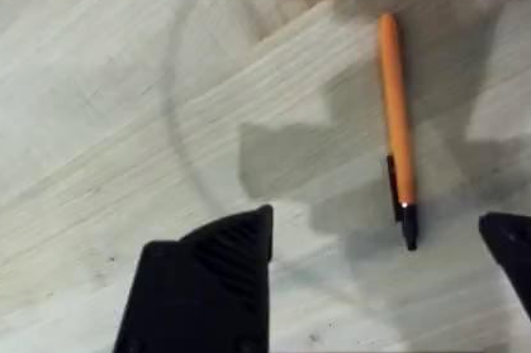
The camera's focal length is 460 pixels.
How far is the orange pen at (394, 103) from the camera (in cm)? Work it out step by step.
Real size ≈ 14.4 cm
Edge pixels: (386, 14), (409, 250)
Size in the image = √((409 - 386)² + (250 - 14)²) = 237 px
Distance from the camera = focal length · real size / size in the image = 460 · 14.4 / 237 = 27.9 cm
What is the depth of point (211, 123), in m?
0.30
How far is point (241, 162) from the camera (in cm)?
30.3
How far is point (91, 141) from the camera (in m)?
0.31
